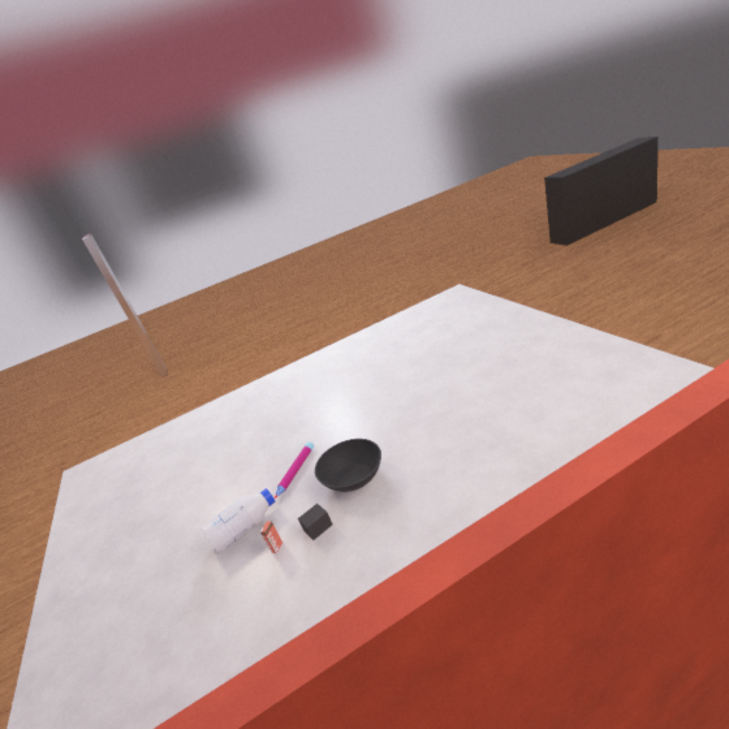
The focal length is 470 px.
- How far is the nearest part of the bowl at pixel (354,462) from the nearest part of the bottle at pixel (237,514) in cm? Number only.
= 8.0
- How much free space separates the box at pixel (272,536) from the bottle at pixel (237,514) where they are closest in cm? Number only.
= 4.9
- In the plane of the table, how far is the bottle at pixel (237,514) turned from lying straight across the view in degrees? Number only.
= 39
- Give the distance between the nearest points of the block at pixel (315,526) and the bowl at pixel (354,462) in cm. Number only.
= 3.2
